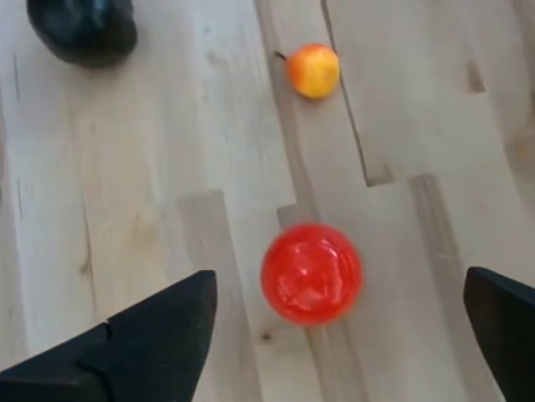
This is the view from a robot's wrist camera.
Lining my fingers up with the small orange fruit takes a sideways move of 0.4 inches left.
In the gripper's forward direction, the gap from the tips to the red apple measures 3.5 inches.
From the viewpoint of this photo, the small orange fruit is 9.3 inches away.
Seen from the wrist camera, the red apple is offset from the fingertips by 0.4 inches left.
